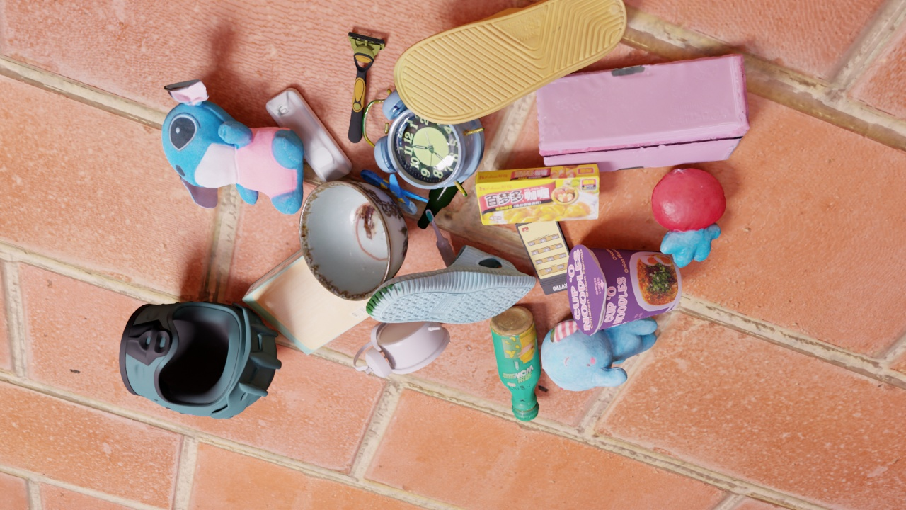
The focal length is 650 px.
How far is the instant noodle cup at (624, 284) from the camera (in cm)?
87.1
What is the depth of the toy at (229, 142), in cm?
82.2
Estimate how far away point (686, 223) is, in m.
0.799
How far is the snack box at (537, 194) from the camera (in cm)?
82.8
